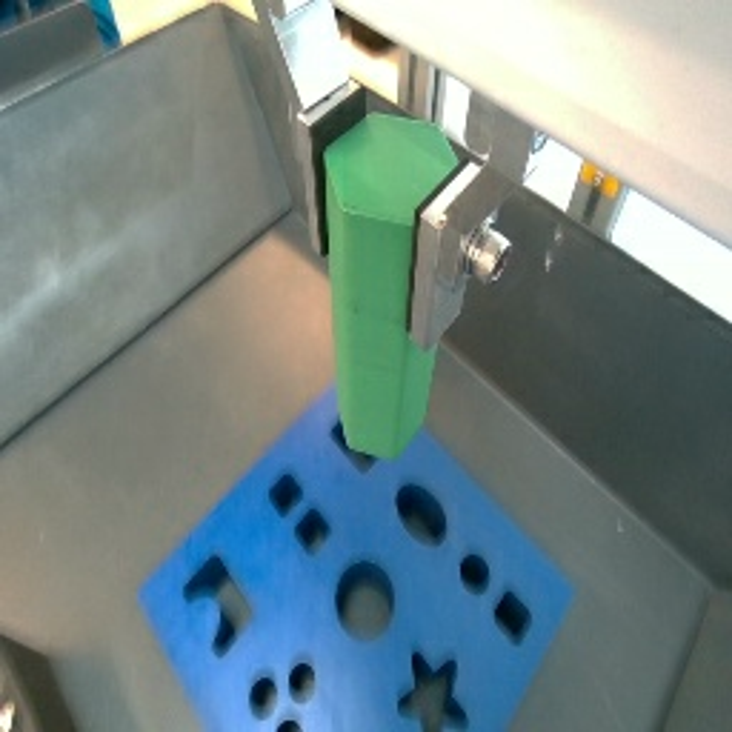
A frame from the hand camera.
Find a peg. Give the pixel, then the depth in m. Format: JSON
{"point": [381, 315], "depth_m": 0.137}

